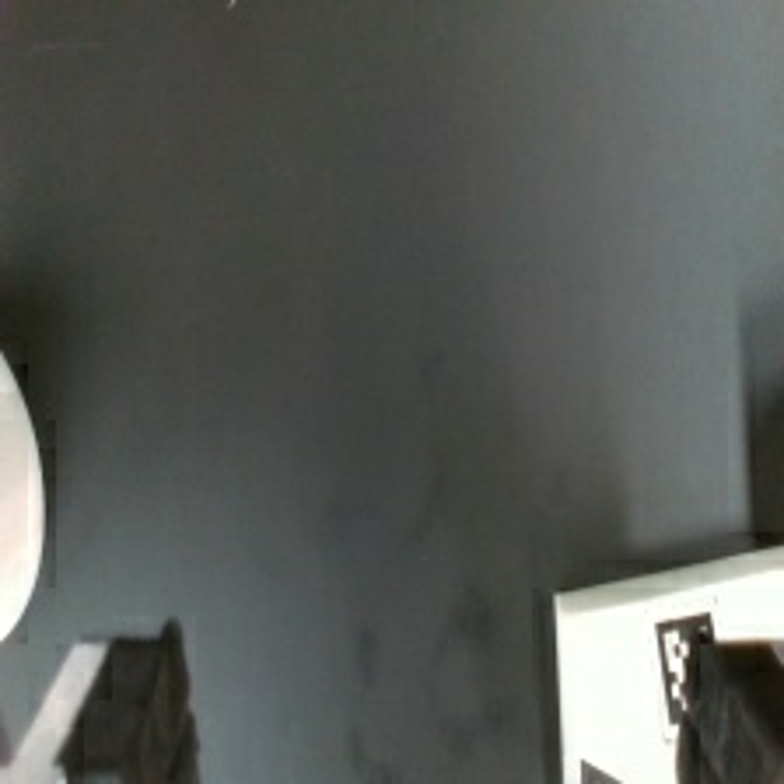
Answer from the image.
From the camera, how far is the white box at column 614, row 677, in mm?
205 millimetres
